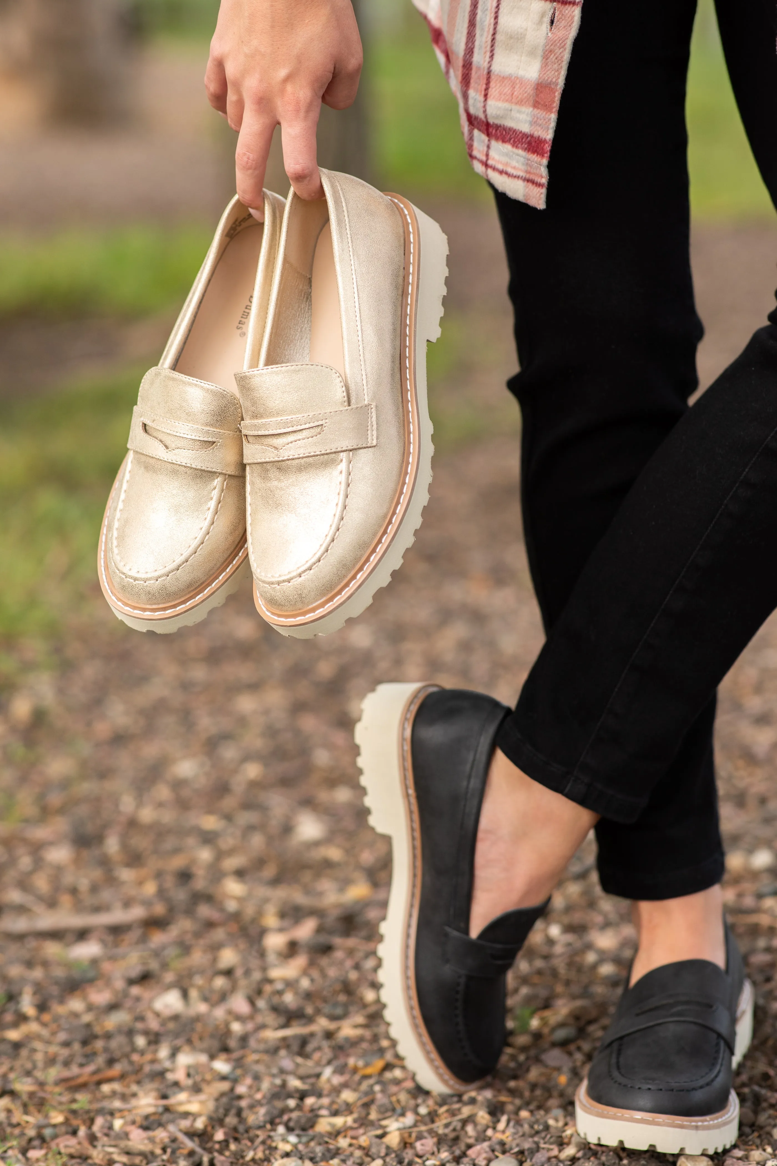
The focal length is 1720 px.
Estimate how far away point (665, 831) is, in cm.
107.1
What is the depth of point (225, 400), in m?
1.015
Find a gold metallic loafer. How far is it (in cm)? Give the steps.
Location: (340, 405)
Endpoints: (309, 636), (368, 188)
Span in the image = √((368 - 309)² + (636 - 188)²) = 452 px
Actual span ≈ 26.5 cm
Distance = focal length × actual span / span in the image = 1720 × 26.5 / 452 = 100.8 cm
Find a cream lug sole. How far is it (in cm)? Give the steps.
Location: (425, 447)
Endpoints: (338, 628), (436, 223)
Span in the image = √((436 - 338)² + (628 - 223)²) = 417 px
Actual span ≈ 25.7 cm
Distance = focal length × actual span / span in the image = 1720 × 25.7 / 417 = 106.0 cm
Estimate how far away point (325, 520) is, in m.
0.980
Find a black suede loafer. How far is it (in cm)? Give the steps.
Location: (436, 881)
Endpoints: (418, 685), (457, 1090)
Span in the image = √((457 - 418)² + (1090 - 685)²) = 407 px
Actual span ≈ 25.8 cm
Distance = focal length × actual span / span in the image = 1720 × 25.8 / 407 = 109.0 cm
